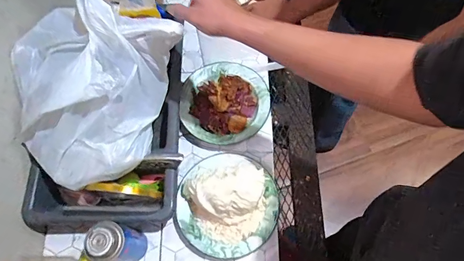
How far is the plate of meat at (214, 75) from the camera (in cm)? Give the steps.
Opposite edges: (179, 105), (270, 105)
Physical size ≈ 21.4 cm
Size in the image = 270 - 179 = 91 px
Focal length ≈ 330 px
Distance = focal length * physical size / size in the image = 330 * 21.4 / 91 = 77.6 cm
